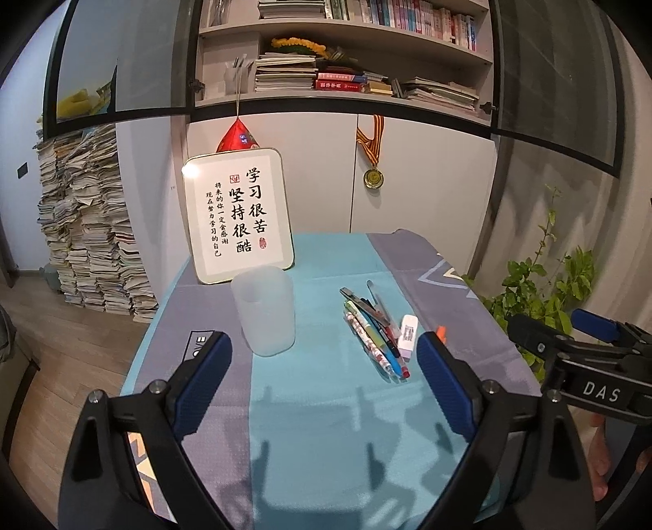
the framed calligraphy sign at pixel (238, 216) camera depth:
43.6 cm
direct distance the framed calligraphy sign at pixel (238, 216)–point (165, 186):
41.2 cm
farther one between point (470, 387) and point (459, 440):
point (459, 440)
spatial distance point (459, 440) to point (540, 261):
72.3 cm
